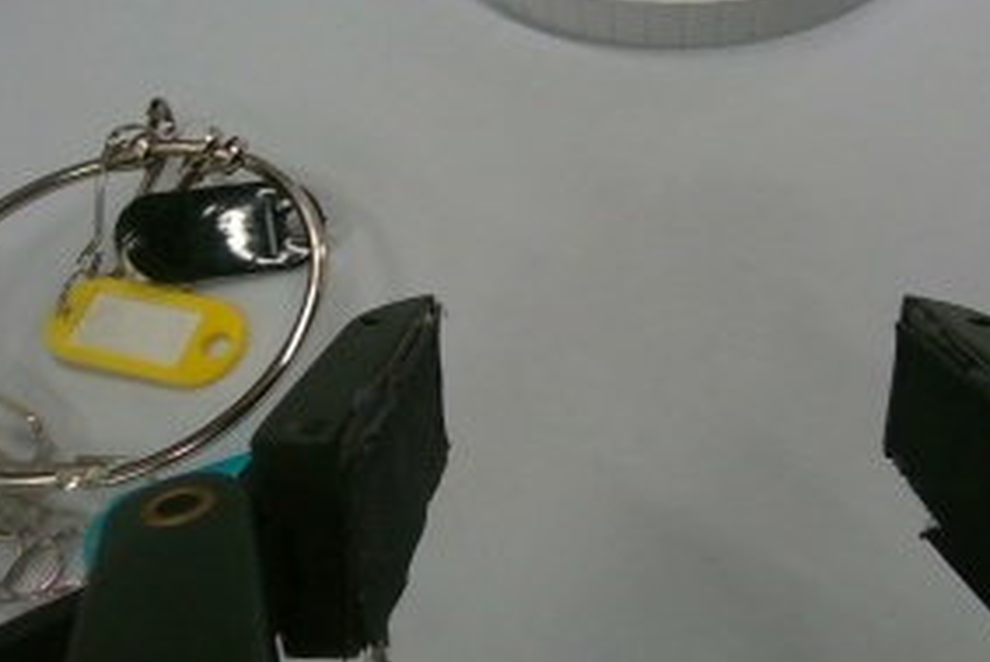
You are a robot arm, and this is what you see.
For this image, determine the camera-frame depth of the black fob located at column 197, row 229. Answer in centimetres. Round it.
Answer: About 18 centimetres.
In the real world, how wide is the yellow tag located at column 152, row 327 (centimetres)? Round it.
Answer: Maybe 2 centimetres.
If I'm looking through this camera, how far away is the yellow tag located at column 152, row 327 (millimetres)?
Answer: Maybe 178 millimetres.
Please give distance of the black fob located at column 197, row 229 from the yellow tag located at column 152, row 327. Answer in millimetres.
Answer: Looks like 25 millimetres.
